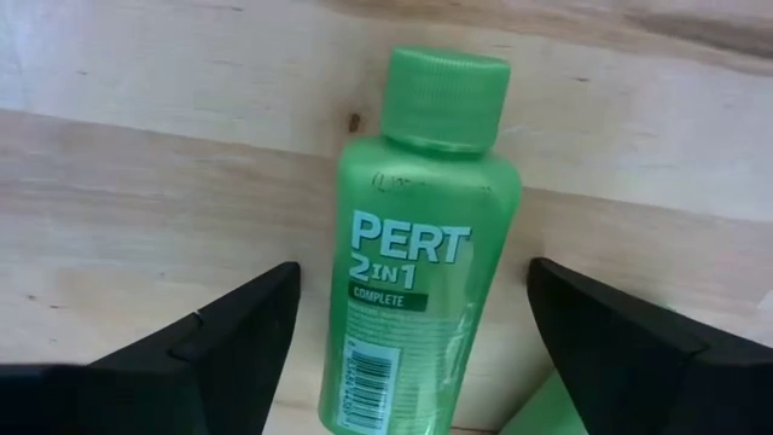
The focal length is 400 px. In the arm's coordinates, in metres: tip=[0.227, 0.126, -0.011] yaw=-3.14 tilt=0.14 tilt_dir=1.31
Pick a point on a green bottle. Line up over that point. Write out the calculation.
Green bottle: at (412, 253)
Going straight down, the gripper lands at: (421, 283)
Error right in the image ≈ -0.005 m
Error up in the image ≈ 0.027 m
Image right, in the arm's axes = (cos(yaw), sin(yaw)) = (cos(-3.14), sin(-3.14)) = (-1.000, -0.002)
Image up, in the arm's axes = (-sin(yaw), cos(yaw)) = (0.002, -1.000)
Move = error right * image right + error up * image up = -0.005 * (-1.000, -0.002) + 0.027 * (0.002, -1.000) = (0.005, -0.027) m
Target = tip + move = (0.227, 0.126) + (0.005, -0.027) = (0.232, 0.099) m
Length of the move = sqrt(0.005^2 + (-0.027)^2) = 0.027 m
Lined up before moving (within 0.02 m)? 0.027 >= 0.02, so no
